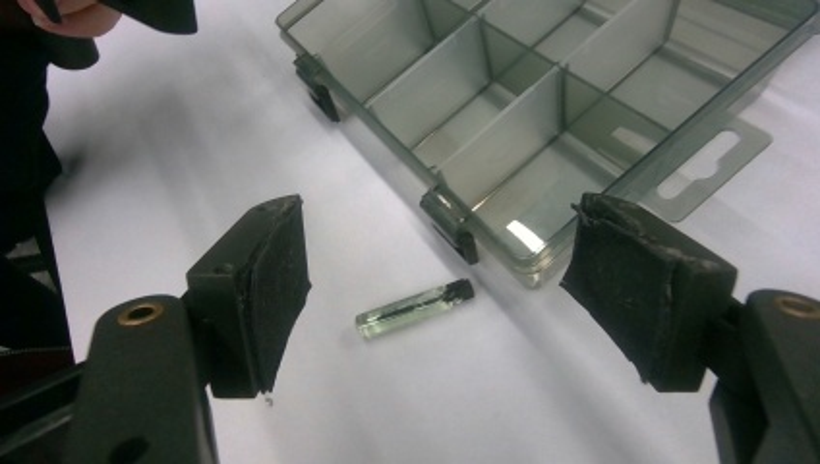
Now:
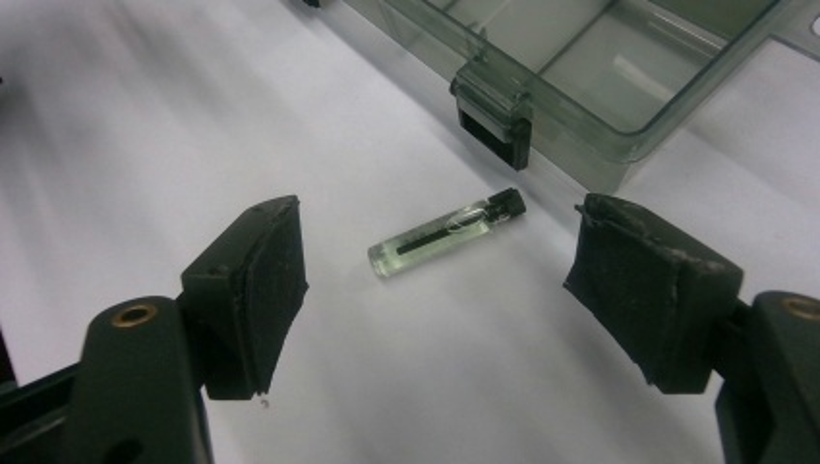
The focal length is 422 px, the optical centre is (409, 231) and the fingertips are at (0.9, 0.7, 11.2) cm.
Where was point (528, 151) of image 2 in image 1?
[476, 252]
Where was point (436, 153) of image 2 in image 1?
[415, 244]
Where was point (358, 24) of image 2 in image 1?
[367, 137]
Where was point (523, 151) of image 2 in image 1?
[471, 253]
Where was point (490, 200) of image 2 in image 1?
[447, 286]
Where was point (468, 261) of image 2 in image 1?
[430, 332]
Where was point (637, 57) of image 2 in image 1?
[567, 183]
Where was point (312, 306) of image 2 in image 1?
[311, 357]
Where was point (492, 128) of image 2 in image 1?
[447, 236]
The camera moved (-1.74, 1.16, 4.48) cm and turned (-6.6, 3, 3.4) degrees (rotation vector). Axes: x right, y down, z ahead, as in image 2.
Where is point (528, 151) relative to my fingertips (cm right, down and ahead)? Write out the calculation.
Match in image 1: (476, 252)
Lens distortion: small
Corrected for the turn = (476, 252) rotated by (6.6, -3, -3.4) degrees = (453, 200)
Disparity in x = 453 − 528 = -75 px
Pixels from centre = 453 − 409 = 44 px
Depth = (focal length × move right − pixels from centre × move ahead) / disparity = (422 × (-1.74) − 44 × 4.48) / (-75) = (-734.28 − 197.12) / (-75) = -931.4 / (-75) = 12.4 cm
Right of the camera = (x − centre x) × depth / focal length = (528 − 409) × 12.4 / 422 = 3.5 cm
Down from the camera = (y − centre y) × depth / focal length = (151 − 231) × 12.4 / 422 = -2.4 cm
Offset = (right, down, depth) − fingertips = (3.5, -2.4, 12.4) − (0.9, 0.7, 11.2) = (2.6, -3.1, 1.2) cm
Between the fingers? no
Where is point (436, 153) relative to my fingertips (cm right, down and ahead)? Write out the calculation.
Match in image 1: (415, 244)
Lens distortion: small
Corrected for the turn = (415, 244) rotated by (6.6, -3, -3.4) degrees = (392, 196)
Disparity in x = 392 − 436 = -44 px
Pixels from centre = 392 − 409 = -17 px
Depth = (focal length × move right − pixels from centre × move ahead) / disparity = (422 × (-1.74) − (-17) × 4.48) / (-44) = (-734.28 − (-76.16)) / (-44) = -658.12 / (-44) = 15.0 cm
Right of the camera = (x − centre x) × depth / focal length = (436 − 409) × 15.0 / 422 = 1.0 cm
Down from the camera = (y − centre y) × depth / focal length = (153 − 231) × 15.0 / 422 = -2.8 cm
Offset = (right, down, depth) − fingertips = (1.0, -2.8, 15.0) − (0.9, 0.7, 11.2) = (0.1, -3.5, 3.8) cm
Between the fingers? no
